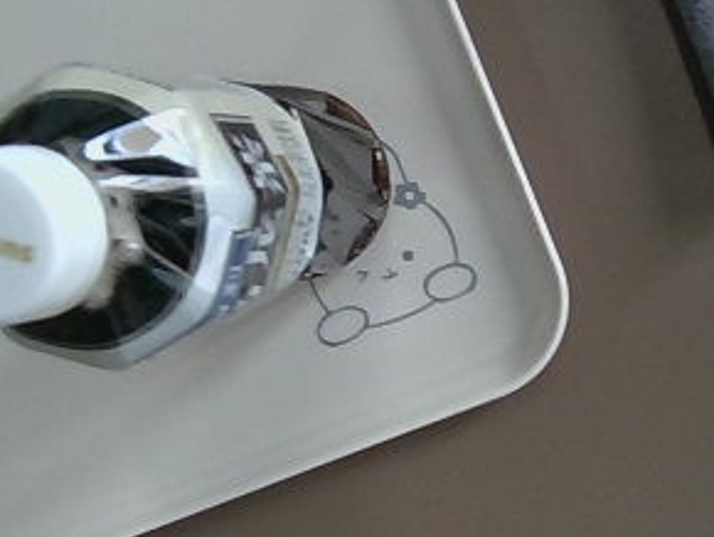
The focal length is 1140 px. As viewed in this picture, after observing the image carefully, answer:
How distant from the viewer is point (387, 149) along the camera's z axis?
393 mm

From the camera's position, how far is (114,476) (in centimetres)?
42.7

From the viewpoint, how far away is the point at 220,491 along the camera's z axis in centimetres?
41.5

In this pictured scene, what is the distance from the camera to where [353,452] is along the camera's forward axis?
39.7 cm

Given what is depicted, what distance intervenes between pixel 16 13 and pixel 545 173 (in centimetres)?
19.5

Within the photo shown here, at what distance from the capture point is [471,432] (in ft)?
1.310

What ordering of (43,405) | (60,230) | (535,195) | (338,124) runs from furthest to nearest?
1. (43,405)
2. (535,195)
3. (338,124)
4. (60,230)

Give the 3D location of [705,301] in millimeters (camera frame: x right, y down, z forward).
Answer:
(118, 11, 378)

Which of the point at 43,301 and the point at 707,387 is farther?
the point at 707,387

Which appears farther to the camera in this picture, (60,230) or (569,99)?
(569,99)

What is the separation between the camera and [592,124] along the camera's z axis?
380 millimetres

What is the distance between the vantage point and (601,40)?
0.376m

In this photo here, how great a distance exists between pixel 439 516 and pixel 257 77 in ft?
0.550

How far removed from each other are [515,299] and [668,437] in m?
0.071

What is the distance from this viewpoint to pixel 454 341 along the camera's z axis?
396 mm

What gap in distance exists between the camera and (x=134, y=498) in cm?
42.6

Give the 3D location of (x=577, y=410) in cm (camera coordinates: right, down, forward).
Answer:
(7.7, 4.9, 39.1)

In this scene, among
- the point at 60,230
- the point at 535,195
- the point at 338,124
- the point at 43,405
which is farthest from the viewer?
the point at 43,405

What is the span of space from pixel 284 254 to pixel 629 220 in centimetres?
16.7

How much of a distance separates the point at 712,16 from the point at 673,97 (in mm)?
31

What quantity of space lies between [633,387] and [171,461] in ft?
0.558

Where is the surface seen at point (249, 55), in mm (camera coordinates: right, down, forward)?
(-37, -73, 399)
